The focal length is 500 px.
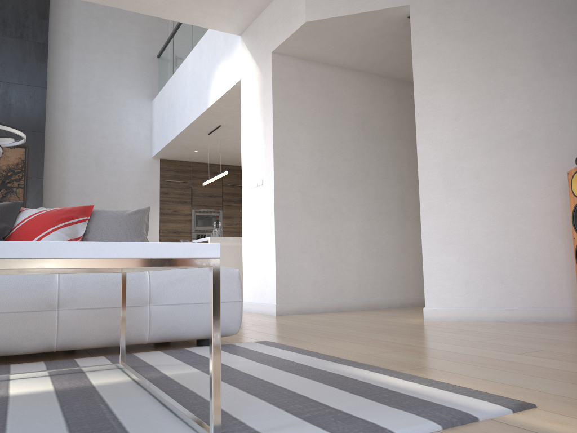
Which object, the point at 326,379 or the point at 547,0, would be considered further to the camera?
the point at 547,0

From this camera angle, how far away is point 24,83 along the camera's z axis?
784cm

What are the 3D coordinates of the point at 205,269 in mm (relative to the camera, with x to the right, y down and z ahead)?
(-439, 283, 2656)

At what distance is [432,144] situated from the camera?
3848 mm

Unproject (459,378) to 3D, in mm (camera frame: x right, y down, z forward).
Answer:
(593, 562, 1734)

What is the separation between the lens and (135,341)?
2439mm

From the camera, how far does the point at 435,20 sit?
394 centimetres

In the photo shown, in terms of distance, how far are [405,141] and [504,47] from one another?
184 cm

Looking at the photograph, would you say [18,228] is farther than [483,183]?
No

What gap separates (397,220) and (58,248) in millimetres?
4664

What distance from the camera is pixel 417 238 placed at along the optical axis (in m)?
5.45

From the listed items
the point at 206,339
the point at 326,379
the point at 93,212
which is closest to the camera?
the point at 326,379

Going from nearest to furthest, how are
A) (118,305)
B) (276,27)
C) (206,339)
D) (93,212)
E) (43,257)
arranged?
(43,257), (118,305), (206,339), (93,212), (276,27)

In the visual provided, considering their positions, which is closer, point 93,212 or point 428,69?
point 93,212

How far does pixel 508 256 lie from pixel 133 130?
7080 millimetres

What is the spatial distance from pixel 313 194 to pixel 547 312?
89.3 inches

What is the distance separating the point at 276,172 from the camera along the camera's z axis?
470 cm

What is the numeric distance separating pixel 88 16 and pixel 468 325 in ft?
27.2

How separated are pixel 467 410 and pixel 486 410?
0.05m

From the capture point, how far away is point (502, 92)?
374 cm

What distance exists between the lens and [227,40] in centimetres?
587

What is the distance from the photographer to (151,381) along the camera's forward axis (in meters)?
1.74

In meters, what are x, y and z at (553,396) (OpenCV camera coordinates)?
(0.77, 0.53, 1.46)
